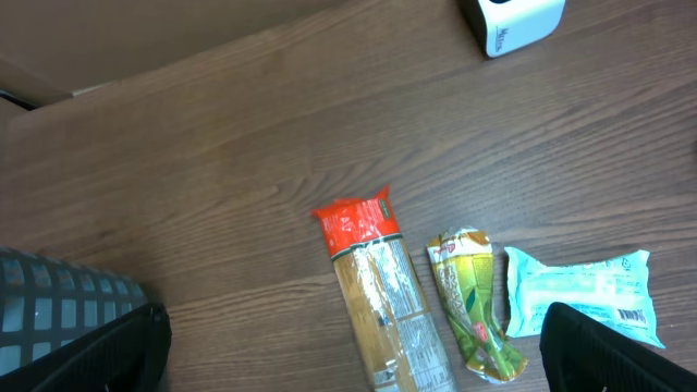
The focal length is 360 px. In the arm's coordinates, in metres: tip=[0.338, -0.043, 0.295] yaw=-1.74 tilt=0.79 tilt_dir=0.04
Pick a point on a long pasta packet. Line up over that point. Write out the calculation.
Long pasta packet: at (400, 346)
Spot straight below the gripper: (406, 314)
Offset right in the picture ~ -0.006 m
Offset up in the picture ~ -0.028 m
Picture right, in the arm's axes = (cos(yaw), sin(yaw)) = (cos(-1.74), sin(-1.74)) = (-0.168, -0.986)
Picture up, in the arm's axes = (-sin(yaw), cos(yaw)) = (0.986, -0.168)
Move = offset right * picture right + offset up * picture up = -0.006 * (-0.168, -0.986) + (-0.028) * (0.986, -0.168) = (-0.027, 0.011) m
New position = tip + move = (0.338, -0.043) + (-0.027, 0.011) = (0.311, -0.032) m
Distance to move = sqrt((-0.027)**2 + 0.011**2) = 0.029 m
Already lined up (within 0.02 m)? 0.029 >= 0.02, so no
